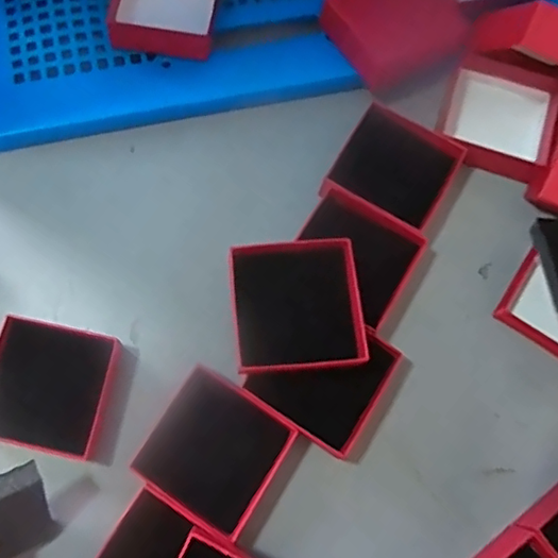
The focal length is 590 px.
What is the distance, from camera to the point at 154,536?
0.460 metres

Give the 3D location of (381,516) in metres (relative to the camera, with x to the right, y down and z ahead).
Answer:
(0.070, 0.169, 0.455)

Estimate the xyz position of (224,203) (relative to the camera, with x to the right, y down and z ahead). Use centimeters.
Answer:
(-5.3, -7.3, 56.0)

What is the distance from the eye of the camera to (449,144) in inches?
19.91

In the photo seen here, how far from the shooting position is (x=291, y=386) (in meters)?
0.467

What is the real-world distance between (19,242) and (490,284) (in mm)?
411

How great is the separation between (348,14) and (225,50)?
110 mm

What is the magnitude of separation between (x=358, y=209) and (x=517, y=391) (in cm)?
18.0

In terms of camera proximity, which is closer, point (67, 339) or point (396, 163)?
point (67, 339)

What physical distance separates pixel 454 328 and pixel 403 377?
5.8 centimetres

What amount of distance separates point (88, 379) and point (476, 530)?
0.304 m

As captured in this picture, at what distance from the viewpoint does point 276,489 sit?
0.447 m

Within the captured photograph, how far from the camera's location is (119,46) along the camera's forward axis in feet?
1.649

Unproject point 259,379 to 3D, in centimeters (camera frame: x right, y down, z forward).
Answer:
(-1.7, 7.7, 46.8)

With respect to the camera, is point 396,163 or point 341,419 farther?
point 396,163

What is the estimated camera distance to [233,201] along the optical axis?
561 mm

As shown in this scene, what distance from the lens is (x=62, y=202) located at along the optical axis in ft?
1.710

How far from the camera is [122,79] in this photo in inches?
19.82

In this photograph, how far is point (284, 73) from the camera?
51.9cm

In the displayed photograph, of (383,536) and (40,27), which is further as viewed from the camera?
(40,27)

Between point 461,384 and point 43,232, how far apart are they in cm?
37.9
